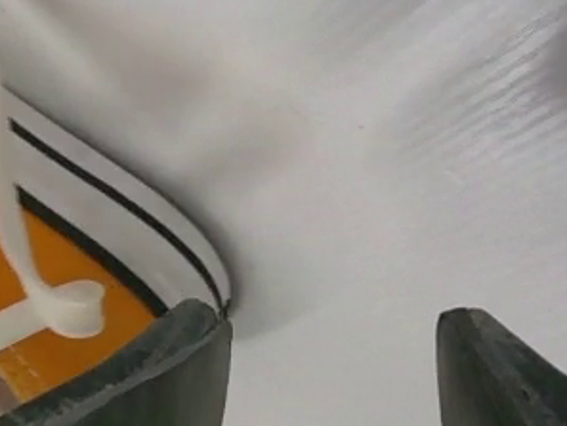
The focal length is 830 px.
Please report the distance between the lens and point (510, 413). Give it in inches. It's about 3.6 inches away.
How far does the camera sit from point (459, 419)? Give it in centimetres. Depth: 12.9 centimetres.
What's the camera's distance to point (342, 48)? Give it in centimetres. Roughly 18.2 centimetres.
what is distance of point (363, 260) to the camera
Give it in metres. Point (363, 260) sits about 0.216 metres away.
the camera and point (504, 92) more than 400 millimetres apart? no
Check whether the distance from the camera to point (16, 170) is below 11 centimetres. no
